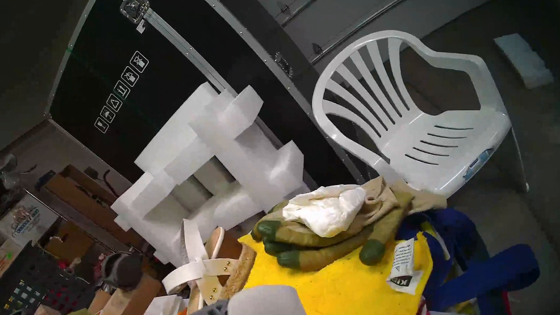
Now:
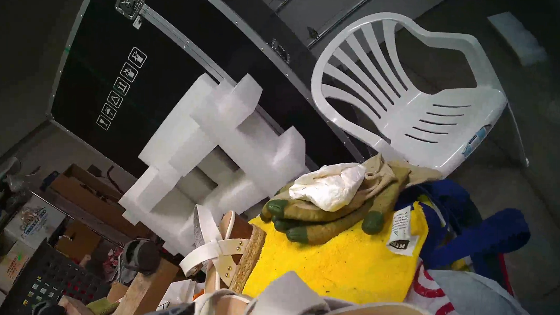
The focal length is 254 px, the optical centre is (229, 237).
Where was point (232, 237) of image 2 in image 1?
[219, 256]
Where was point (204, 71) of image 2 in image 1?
[206, 80]
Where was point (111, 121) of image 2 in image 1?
[109, 125]
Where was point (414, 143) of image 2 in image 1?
[414, 164]
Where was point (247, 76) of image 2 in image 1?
[249, 87]
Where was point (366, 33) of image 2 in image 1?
[371, 51]
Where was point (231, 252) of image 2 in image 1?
[218, 272]
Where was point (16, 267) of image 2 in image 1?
[4, 266]
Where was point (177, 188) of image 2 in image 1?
[172, 196]
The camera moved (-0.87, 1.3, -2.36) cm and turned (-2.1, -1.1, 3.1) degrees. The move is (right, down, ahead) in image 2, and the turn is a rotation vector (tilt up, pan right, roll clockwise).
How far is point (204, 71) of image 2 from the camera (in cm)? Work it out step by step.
Match in image 1: (206, 80)
Lens distortion: too large to triangulate
Depth by eye: about 99.1 cm
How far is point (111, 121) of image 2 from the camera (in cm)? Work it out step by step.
Match in image 1: (109, 125)
Lens distortion: too large to triangulate
Depth by eye: about 125.7 cm
